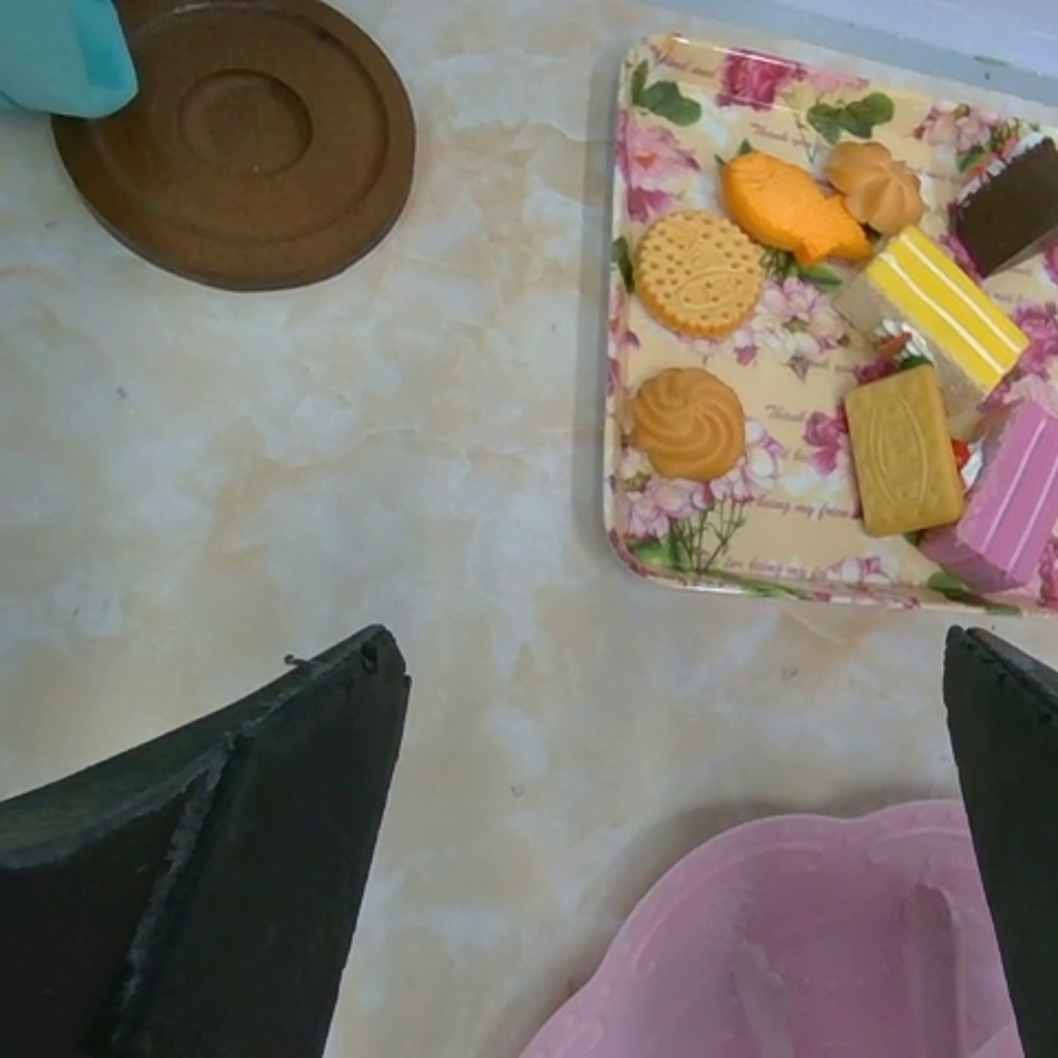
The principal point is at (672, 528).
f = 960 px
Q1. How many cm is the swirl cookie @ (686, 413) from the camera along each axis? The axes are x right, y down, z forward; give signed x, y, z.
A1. 0.5, -3.9, 32.6

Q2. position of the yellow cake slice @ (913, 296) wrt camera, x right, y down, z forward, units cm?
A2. 8.8, -8.5, 34.7

